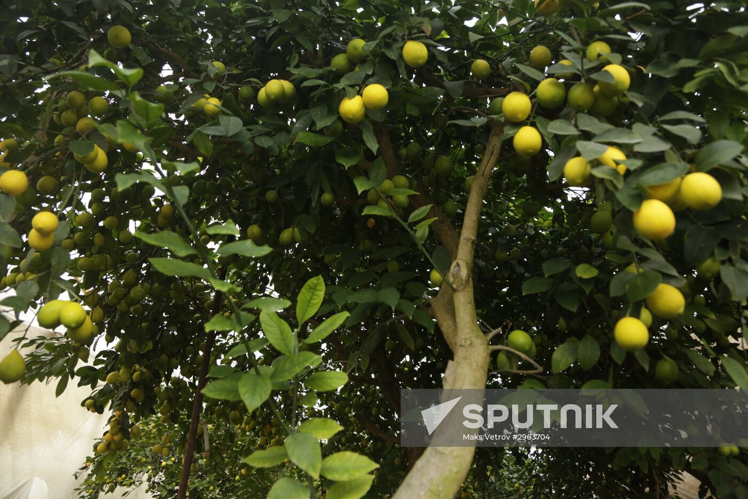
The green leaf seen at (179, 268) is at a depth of 0.90 meters.
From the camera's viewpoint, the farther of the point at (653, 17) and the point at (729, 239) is the point at (653, 17).
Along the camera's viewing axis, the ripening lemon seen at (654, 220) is 0.96 meters out.
